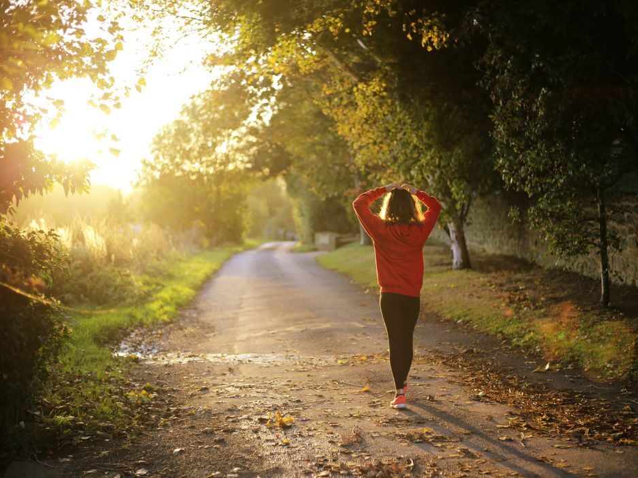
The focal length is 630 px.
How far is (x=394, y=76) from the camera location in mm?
15884

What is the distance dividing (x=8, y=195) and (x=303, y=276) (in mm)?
19202

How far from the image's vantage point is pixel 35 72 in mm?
5460

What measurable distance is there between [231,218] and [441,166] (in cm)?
3894

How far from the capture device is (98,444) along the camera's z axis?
19.0 feet

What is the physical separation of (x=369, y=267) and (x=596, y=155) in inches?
562

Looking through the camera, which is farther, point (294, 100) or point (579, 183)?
point (294, 100)

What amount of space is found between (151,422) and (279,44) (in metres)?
9.19

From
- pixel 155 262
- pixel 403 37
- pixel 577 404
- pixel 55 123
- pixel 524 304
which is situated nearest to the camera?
pixel 55 123

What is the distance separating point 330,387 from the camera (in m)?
7.63

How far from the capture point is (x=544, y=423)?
19.8 feet

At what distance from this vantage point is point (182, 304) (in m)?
16.5

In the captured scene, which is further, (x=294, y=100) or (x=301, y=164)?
(x=301, y=164)

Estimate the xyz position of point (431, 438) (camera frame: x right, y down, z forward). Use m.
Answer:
(0.99, 1.75, 5.58)

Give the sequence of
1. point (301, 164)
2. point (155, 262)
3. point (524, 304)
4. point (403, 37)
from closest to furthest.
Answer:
point (524, 304), point (403, 37), point (155, 262), point (301, 164)

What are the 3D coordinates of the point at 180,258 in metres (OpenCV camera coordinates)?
(-6.41, 0.90, 29.43)

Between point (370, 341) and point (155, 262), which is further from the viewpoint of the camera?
point (155, 262)

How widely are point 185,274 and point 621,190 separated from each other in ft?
50.0

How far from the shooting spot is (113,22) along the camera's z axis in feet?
19.8

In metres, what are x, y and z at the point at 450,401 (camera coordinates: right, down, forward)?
(1.41, 1.74, 6.81)

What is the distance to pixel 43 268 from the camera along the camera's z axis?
5.58m

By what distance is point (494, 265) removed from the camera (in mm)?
18753

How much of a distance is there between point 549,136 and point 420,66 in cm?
523
